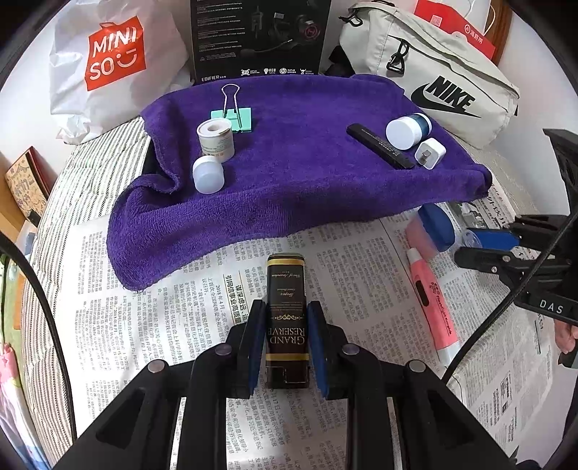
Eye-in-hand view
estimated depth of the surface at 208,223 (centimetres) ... 12
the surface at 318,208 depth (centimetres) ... 14
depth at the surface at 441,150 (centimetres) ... 18
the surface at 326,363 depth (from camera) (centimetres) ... 7
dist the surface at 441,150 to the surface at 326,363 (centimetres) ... 24
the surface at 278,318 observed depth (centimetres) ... 12
